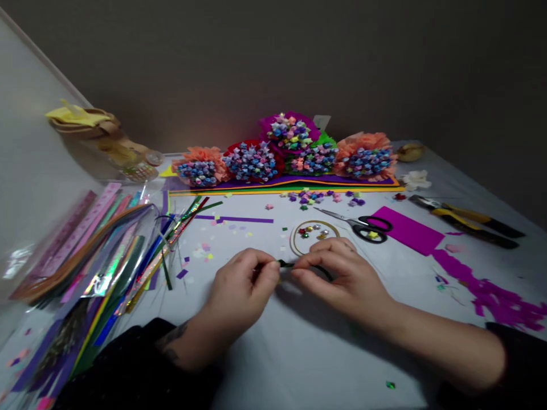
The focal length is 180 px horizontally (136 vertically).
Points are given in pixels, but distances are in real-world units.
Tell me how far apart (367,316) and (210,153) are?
38.5 centimetres

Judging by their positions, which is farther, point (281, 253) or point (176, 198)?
point (176, 198)

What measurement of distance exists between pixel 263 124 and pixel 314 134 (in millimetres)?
102

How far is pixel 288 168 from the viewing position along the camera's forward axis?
0.38 m

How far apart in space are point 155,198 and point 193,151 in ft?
0.49

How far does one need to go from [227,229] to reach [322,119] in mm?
408

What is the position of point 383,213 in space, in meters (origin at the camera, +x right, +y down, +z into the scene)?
(0.202, 0.020, 0.347)

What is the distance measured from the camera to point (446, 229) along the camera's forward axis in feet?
1.07

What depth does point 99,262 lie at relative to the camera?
0.829ft

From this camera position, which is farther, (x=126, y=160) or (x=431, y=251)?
(x=126, y=160)

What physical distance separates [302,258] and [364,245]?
15.0 cm

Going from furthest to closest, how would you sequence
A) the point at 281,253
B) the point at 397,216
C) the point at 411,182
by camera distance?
the point at 411,182 → the point at 397,216 → the point at 281,253

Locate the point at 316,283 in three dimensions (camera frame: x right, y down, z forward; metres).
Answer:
(0.043, 0.109, 0.190)

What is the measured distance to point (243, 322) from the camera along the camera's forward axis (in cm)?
17.2

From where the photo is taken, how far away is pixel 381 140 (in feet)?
1.18

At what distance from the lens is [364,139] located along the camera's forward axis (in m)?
0.35

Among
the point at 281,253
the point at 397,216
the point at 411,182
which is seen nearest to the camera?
the point at 281,253

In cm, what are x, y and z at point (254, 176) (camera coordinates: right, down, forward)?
(-4.1, -7.9, 37.3)

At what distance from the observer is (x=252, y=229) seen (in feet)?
1.05

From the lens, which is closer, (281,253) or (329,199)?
(281,253)

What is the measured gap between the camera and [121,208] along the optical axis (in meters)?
0.33

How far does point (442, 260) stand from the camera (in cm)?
28.9

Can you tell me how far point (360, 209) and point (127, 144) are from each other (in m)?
0.45
